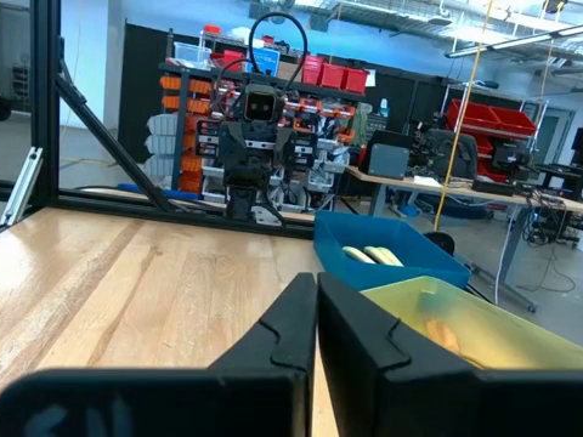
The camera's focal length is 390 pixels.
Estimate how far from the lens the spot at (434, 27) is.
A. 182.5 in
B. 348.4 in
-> A. 182.5 in
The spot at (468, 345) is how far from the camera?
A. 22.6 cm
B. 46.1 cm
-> B. 46.1 cm
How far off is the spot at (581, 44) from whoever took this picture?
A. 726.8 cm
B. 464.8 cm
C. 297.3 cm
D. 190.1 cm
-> B. 464.8 cm
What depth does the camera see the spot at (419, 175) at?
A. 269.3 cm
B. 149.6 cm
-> A. 269.3 cm
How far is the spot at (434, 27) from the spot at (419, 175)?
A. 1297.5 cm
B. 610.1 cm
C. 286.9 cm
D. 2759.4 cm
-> C. 286.9 cm
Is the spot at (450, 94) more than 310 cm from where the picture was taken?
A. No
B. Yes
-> B. Yes
